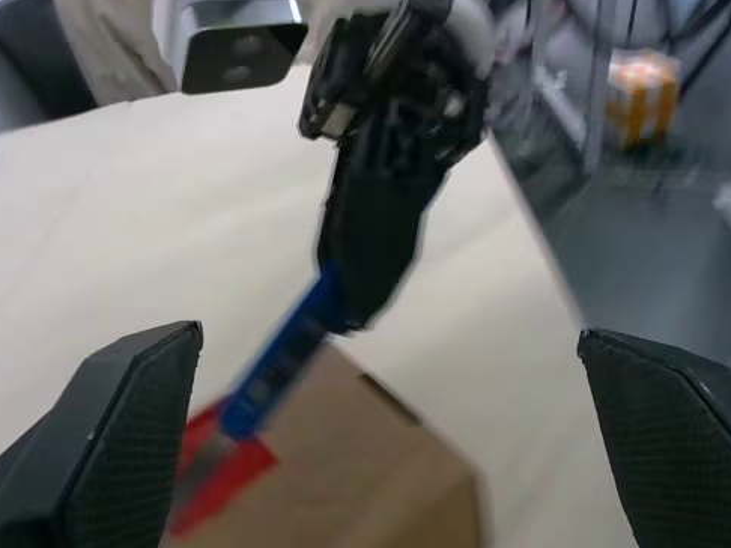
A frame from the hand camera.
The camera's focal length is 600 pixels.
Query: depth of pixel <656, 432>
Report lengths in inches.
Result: Looks like 3.1 inches.
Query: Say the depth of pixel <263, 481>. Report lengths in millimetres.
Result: 204 millimetres.
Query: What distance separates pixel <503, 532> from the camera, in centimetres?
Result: 24.3 centimetres or so.
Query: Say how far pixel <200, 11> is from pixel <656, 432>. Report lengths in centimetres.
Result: That's roughly 16.3 centimetres.
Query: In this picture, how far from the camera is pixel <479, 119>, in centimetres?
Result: Its depth is about 19.7 centimetres.
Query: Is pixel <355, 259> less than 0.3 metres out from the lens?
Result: yep
